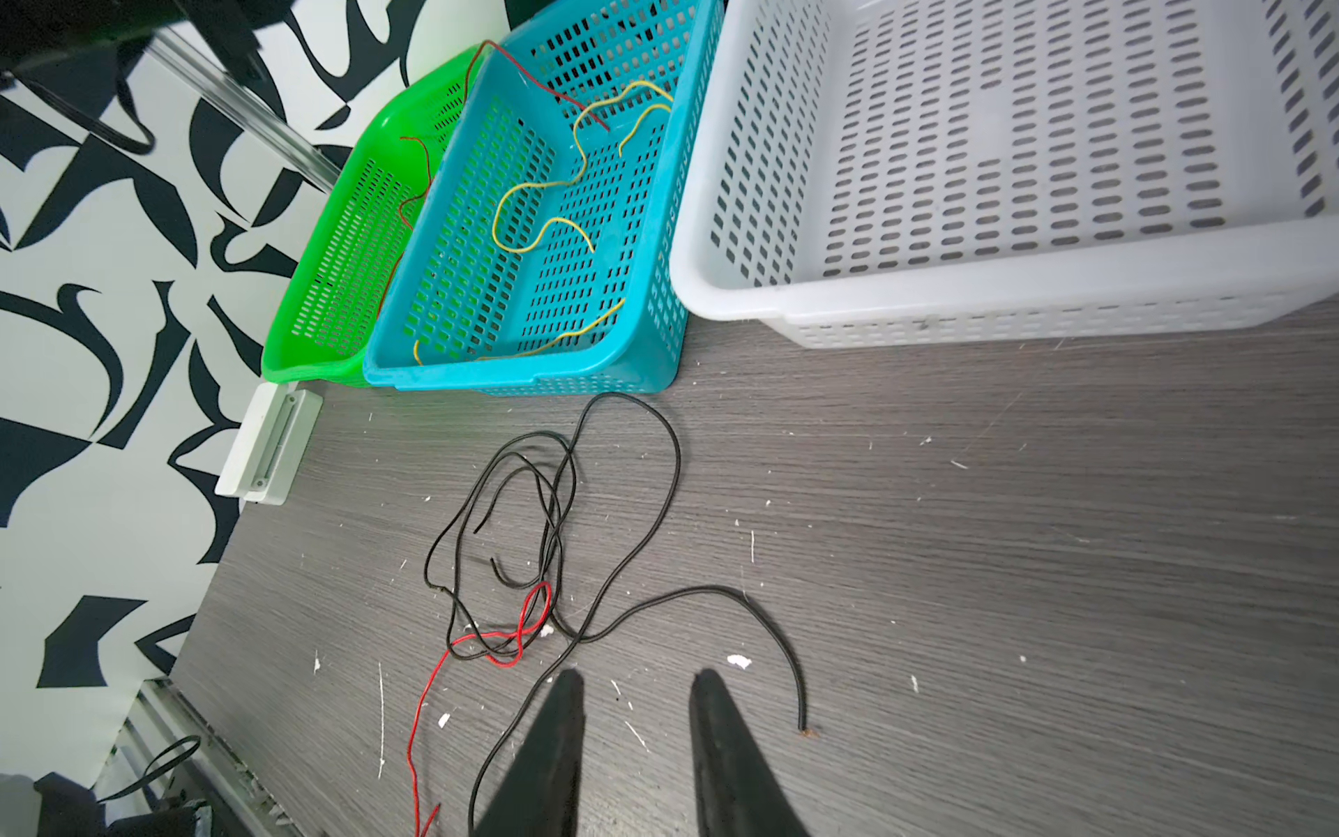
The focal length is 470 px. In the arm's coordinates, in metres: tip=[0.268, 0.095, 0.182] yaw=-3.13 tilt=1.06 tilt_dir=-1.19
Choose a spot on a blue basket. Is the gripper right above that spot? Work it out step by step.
Blue basket: pixel (476, 300)
Where the gripper would land: (838, 691)
Gap right in the picture ~ -0.251 m
Gap up in the picture ~ 0.289 m
Picture right, in the arm's axes = (cos(yaw), sin(yaw)) = (cos(-3.13), sin(-3.13)) = (-1.000, -0.012)
Picture up, in the arm's axes = (-sin(yaw), cos(yaw)) = (0.012, -1.000)
Move = gap right * picture right + gap up * picture up = -0.251 * (-1.000, -0.012) + 0.289 * (0.012, -1.000) = (0.254, -0.286) m
New position = tip + move = (0.268, 0.095) + (0.254, -0.286) = (0.522, -0.191) m
Length of the move = sqrt(0.254**2 + (-0.286)**2) = 0.383 m
Lined up (within 0.02 m)? 0.383 >= 0.02, so no
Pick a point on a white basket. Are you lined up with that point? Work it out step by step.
White basket: pixel (964, 169)
Where the gripper would land: (838, 691)
Gap right in the picture ~ 0.118 m
Gap up in the picture ~ 0.252 m
Picture right, in the arm's axes = (cos(yaw), sin(yaw)) = (cos(-3.13), sin(-3.13)) = (-1.000, -0.012)
Picture up, in the arm's axes = (-sin(yaw), cos(yaw)) = (0.012, -1.000)
Move = gap right * picture right + gap up * picture up = 0.118 * (-1.000, -0.012) + 0.252 * (0.012, -1.000) = (-0.115, -0.253) m
New position = tip + move = (0.268, 0.095) + (-0.115, -0.253) = (0.153, -0.158) m
Length of the move = sqrt((-0.115)**2 + (-0.253)**2) = 0.278 m
Lined up (within 0.02 m)? 0.278 >= 0.02, so no
